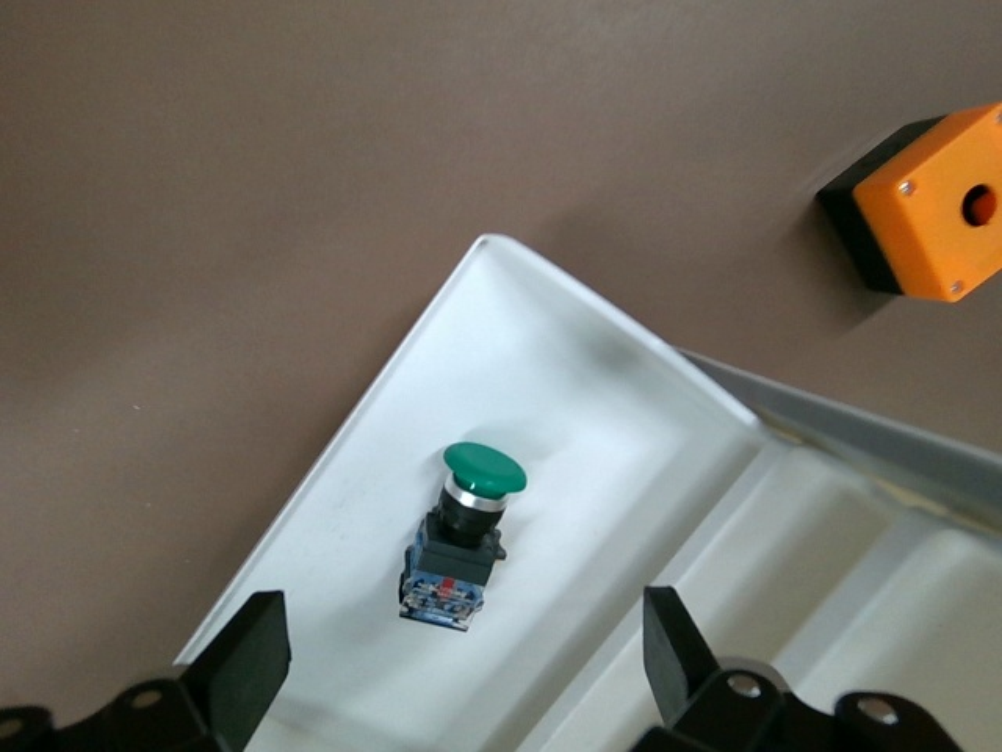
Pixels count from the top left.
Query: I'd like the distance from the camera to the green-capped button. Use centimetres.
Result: 25.1 cm.
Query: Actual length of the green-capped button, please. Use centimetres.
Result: 3.6 cm.
